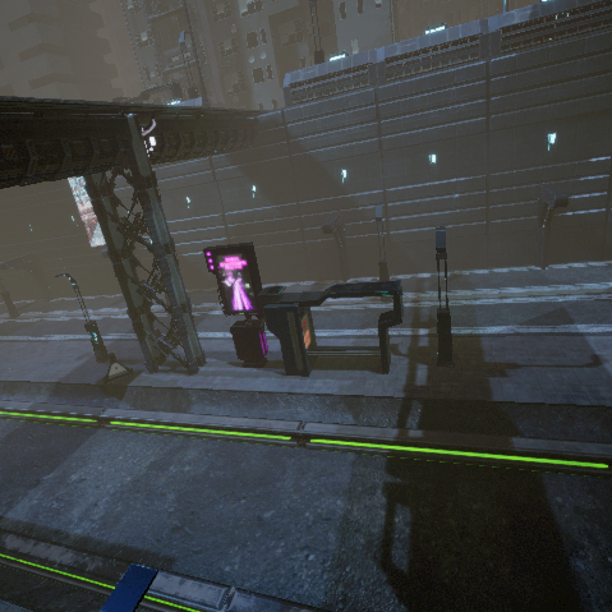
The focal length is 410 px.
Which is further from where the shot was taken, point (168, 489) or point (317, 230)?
point (317, 230)

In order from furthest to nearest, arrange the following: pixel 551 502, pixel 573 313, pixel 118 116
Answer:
pixel 573 313 → pixel 118 116 → pixel 551 502

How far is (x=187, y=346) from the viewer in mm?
19556

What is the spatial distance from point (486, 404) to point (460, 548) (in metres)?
5.44

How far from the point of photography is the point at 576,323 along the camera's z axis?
1937 cm

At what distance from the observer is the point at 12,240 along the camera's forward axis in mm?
38095

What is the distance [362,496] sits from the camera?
13209mm

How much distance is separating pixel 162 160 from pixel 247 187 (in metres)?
10.7

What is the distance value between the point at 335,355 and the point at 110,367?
1200 cm

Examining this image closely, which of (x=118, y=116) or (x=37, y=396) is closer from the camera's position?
(x=118, y=116)

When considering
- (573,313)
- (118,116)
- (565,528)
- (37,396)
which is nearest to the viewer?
(565,528)

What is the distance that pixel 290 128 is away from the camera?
27243 mm

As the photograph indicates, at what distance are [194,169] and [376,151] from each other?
1324 centimetres

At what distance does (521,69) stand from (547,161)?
5.17 metres

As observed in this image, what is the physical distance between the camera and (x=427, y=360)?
18216 millimetres

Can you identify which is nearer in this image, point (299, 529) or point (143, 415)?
point (299, 529)

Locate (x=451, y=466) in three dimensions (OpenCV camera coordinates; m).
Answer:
(4.72, 5.33, 13.91)

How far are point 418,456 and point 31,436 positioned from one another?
707 inches

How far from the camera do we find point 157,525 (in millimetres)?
13037

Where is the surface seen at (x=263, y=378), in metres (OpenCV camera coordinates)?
(-2.03, 3.38, 18.75)

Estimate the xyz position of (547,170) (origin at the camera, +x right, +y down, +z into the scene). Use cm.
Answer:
(1356, -767, 2467)

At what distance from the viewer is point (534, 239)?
86.7 feet

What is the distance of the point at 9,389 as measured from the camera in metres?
22.6
